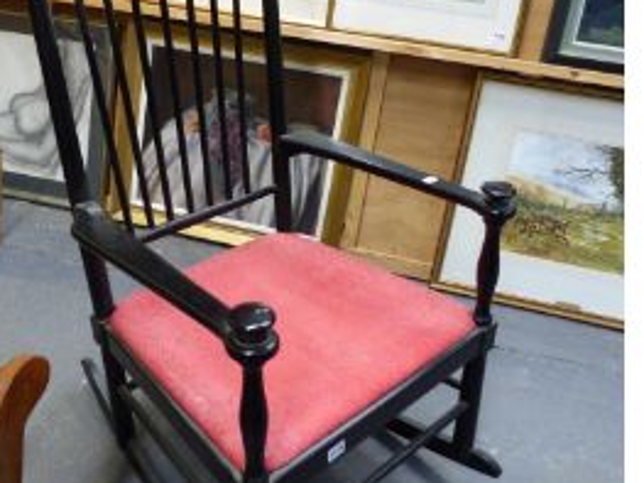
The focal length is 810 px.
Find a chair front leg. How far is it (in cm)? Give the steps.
Position in the image: (483, 322)
Endpoints: (468, 467), (500, 182)
Apparent size = sqrt((500 - 468)^2 + (467 - 182)^2) = 287 px
True size: about 52.0 cm
Distance = focal length * true size / apparent size = 810 * 52.0 / 287 = 146.8 cm
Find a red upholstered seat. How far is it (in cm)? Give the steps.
Position in the image: (314, 332)
Endpoints: (138, 359), (471, 319)
Apparent size = sqrt((471 - 138)^2 + (359 - 319)^2) = 335 px
True size: about 53.8 cm
Distance = focal length * true size / apparent size = 810 * 53.8 / 335 = 130.1 cm
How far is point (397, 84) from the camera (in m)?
2.055
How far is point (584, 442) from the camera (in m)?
1.758
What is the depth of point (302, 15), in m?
2.013
